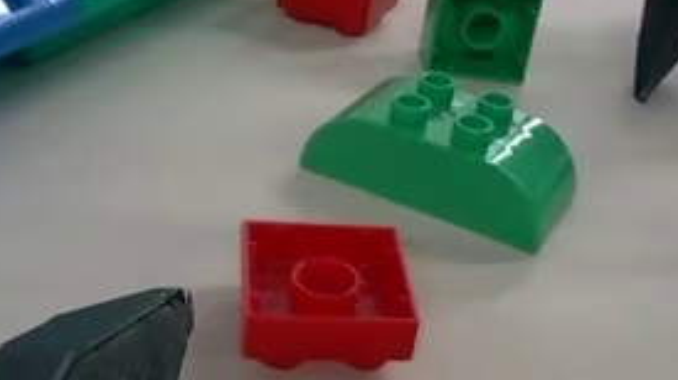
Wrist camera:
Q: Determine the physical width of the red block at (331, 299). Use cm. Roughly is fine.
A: 3
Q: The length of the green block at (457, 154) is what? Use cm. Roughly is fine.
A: 6
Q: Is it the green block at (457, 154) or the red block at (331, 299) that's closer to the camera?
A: red block
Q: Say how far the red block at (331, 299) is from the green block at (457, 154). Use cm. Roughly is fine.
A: 6
